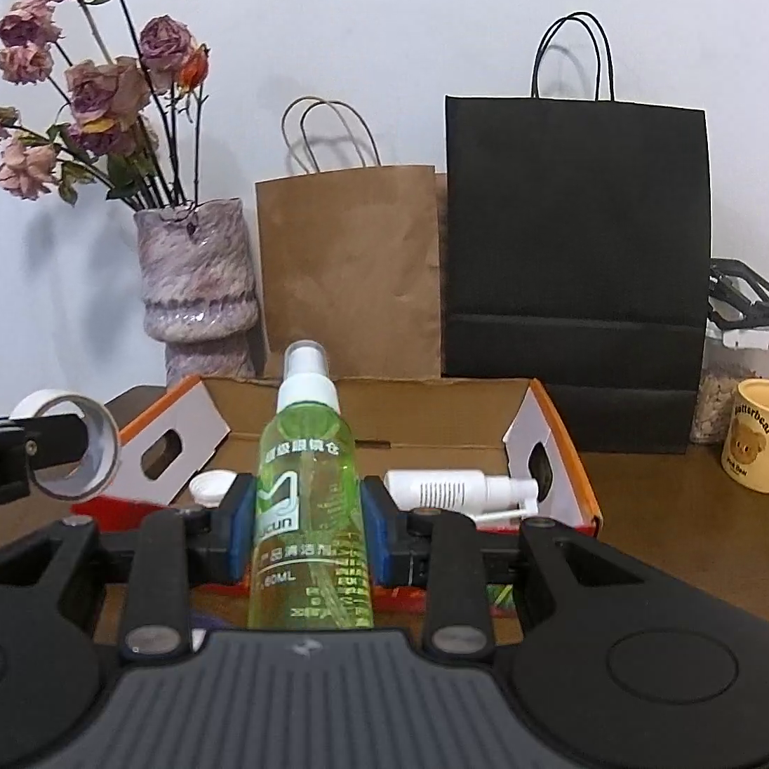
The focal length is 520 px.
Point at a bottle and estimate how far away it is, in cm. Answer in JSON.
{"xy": [309, 580], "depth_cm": 10.5}
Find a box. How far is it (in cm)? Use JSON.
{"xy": [488, 425], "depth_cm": 46.4}
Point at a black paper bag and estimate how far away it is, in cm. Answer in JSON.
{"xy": [578, 206], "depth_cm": 39.7}
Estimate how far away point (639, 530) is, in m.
0.321
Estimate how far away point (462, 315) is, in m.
0.459
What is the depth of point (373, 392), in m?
0.481
